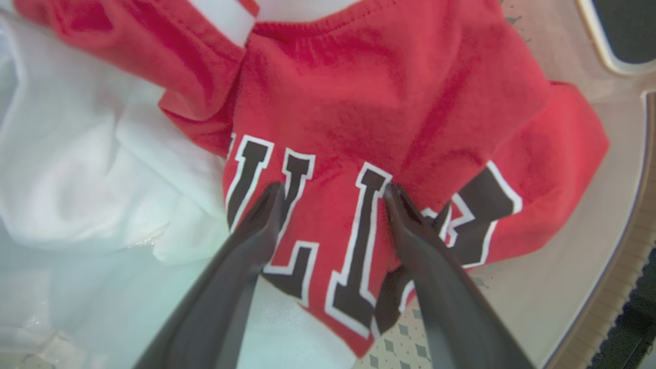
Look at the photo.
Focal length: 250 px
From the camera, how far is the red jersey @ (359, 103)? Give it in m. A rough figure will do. About 0.09 meters
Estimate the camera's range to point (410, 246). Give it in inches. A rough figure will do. About 3 inches
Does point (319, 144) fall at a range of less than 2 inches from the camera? No
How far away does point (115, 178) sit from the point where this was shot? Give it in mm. About 114 millimeters
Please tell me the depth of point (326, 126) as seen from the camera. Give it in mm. About 97 millimeters
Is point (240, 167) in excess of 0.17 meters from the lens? No
